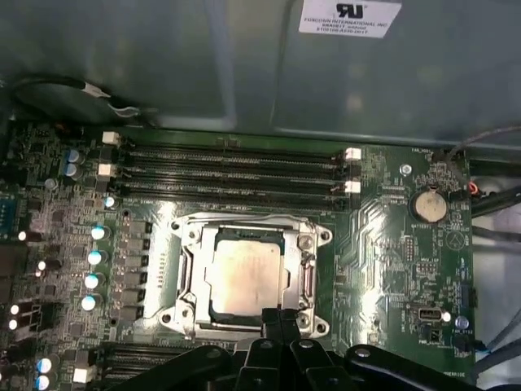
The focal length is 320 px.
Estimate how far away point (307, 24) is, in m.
0.11
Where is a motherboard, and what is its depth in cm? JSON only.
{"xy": [151, 242], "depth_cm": 20.0}
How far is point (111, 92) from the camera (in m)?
0.17
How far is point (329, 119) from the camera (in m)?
0.19
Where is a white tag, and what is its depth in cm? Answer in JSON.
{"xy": [359, 18], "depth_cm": 10.4}
